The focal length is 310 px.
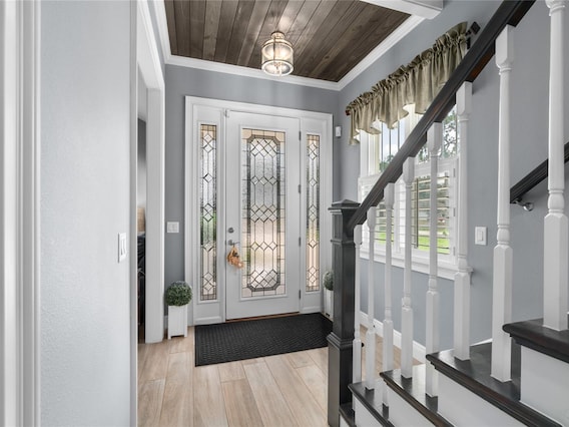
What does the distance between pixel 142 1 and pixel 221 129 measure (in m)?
1.59

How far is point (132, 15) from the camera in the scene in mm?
1457

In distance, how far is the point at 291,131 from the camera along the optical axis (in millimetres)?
3546

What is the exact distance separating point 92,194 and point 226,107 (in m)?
2.60

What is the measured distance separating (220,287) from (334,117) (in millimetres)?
2364

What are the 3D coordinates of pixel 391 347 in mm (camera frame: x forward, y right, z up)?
(1322, 458, -573)

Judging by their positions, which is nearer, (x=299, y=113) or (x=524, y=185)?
(x=524, y=185)

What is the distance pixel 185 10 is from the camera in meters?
2.42

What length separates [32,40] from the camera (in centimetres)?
57

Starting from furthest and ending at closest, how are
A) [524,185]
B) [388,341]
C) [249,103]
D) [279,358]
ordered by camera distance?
[249,103]
[279,358]
[524,185]
[388,341]

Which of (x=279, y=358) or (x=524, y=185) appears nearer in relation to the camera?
(x=524, y=185)

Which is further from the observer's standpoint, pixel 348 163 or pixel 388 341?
pixel 348 163

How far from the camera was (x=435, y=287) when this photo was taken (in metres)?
1.11

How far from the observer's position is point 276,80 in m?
3.51

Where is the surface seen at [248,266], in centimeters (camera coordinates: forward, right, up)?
(342, -39, -58)

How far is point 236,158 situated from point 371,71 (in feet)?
5.40

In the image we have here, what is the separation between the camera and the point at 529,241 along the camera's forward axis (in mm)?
1678

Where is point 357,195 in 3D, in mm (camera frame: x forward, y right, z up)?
(3388, 798, 193)

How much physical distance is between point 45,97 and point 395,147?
2740 millimetres

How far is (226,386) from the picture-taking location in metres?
2.10

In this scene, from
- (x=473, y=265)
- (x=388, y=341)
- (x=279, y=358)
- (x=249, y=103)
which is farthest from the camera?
(x=249, y=103)

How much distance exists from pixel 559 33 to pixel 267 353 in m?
2.57

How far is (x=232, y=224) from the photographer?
334 centimetres
